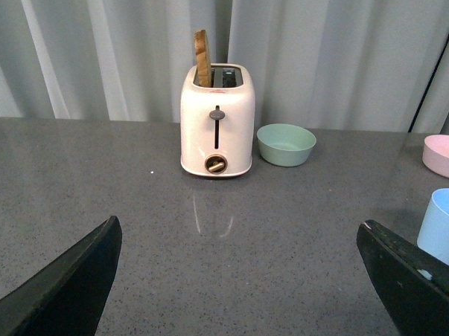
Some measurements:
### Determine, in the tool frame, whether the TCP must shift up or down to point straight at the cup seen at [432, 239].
down

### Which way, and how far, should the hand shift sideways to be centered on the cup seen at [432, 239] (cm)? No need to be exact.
right 28 cm

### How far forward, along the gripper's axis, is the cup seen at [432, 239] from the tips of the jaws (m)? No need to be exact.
about 0.21 m

